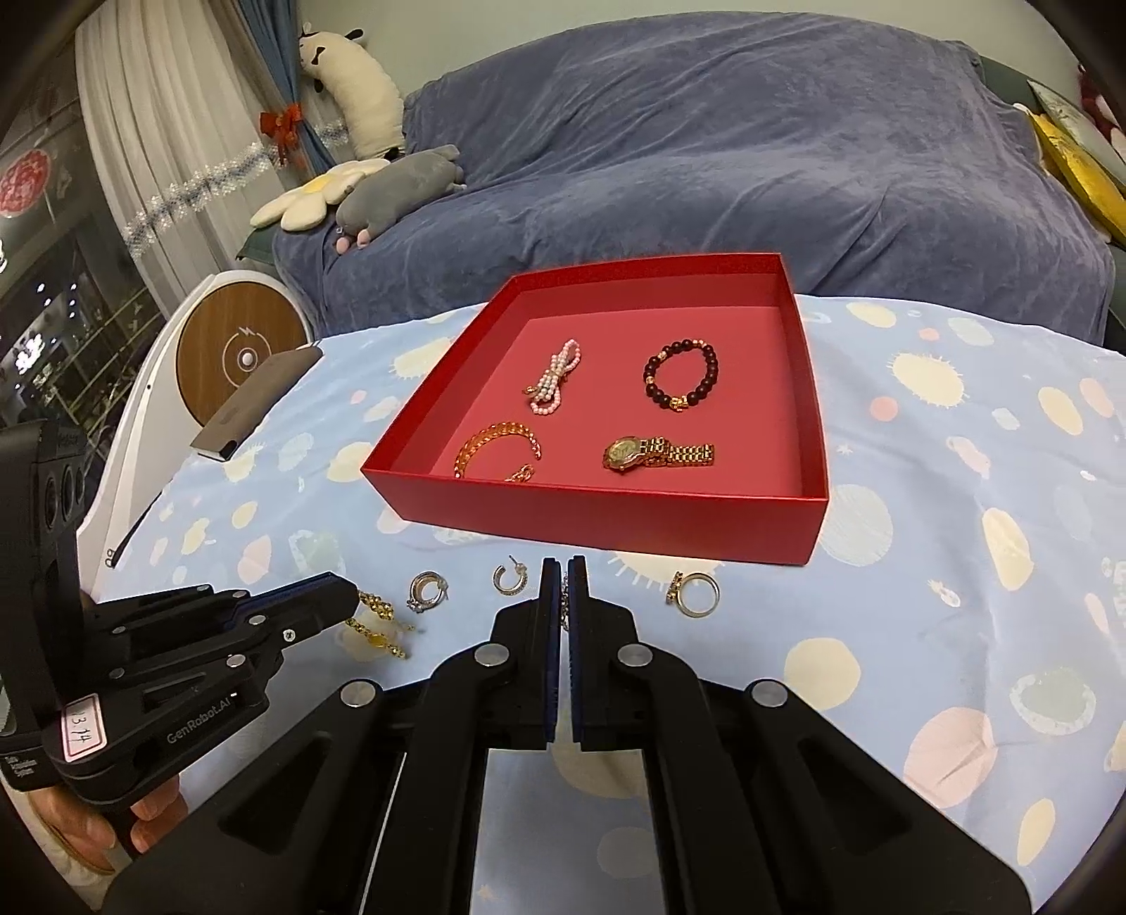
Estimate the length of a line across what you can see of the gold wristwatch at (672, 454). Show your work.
True span ≈ 6.2 cm
Endpoints: (604, 454), (713, 454)
Span in the image = 713 - 604 = 109 px
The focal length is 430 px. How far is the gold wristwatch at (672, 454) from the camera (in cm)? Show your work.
Depth = focal length · true span / span in the image = 430 · 6.2 / 109 = 24.5 cm
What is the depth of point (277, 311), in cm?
100.7
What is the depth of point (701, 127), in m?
0.81
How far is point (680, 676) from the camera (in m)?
0.07
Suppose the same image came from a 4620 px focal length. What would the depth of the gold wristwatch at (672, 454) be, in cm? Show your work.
Depth = focal length · true span / span in the image = 4620 · 6.2 / 109 = 262.8 cm
